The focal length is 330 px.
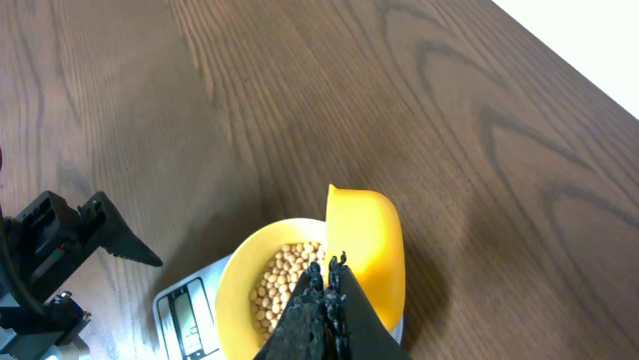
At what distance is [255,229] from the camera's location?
1.121 ft

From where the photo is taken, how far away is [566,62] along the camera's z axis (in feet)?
1.111

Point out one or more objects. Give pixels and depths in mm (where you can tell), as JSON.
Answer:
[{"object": "scoop", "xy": [371, 245]}, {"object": "bowl", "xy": [241, 294], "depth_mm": 258}]

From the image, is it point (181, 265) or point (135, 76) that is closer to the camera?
point (181, 265)

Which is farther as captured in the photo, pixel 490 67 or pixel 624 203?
pixel 490 67

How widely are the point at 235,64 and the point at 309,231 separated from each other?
28.3cm

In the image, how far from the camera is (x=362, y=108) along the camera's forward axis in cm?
36.8

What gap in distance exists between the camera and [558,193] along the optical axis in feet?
0.964

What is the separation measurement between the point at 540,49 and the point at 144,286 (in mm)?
500

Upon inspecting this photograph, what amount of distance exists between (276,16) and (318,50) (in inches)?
3.73

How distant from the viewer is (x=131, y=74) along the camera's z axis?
47.1 centimetres

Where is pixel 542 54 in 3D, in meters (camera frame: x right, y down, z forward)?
(0.245, -0.134, 0.348)

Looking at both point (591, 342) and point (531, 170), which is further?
point (531, 170)

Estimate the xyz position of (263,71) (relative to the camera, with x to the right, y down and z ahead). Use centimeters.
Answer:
(-6.9, -13.8, 42.0)

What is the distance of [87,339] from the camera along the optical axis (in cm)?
33.6

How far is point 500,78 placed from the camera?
34.8 cm

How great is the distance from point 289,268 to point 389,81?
0.241m

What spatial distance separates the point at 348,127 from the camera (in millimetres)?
364
